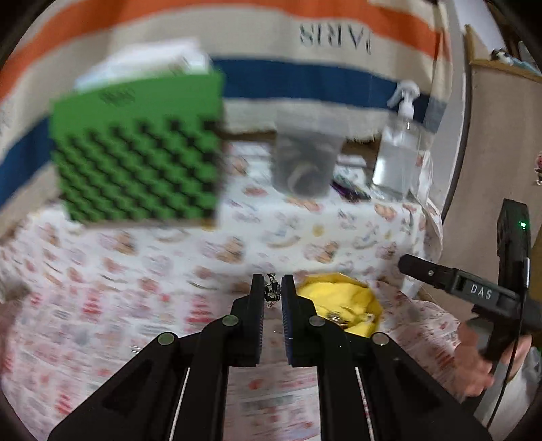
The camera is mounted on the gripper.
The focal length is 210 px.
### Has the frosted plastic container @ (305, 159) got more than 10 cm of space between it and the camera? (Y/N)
Y.

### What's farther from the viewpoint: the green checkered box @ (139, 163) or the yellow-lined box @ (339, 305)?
The yellow-lined box.

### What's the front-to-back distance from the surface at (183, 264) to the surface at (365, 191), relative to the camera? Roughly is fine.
8 cm.

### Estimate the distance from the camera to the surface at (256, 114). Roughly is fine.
26 cm.

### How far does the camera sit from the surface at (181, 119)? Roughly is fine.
14 cm.

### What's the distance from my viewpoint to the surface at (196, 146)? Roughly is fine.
15 cm.

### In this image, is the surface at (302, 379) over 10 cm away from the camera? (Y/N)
Y.

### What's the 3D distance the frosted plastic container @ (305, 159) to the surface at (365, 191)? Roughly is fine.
14 cm.

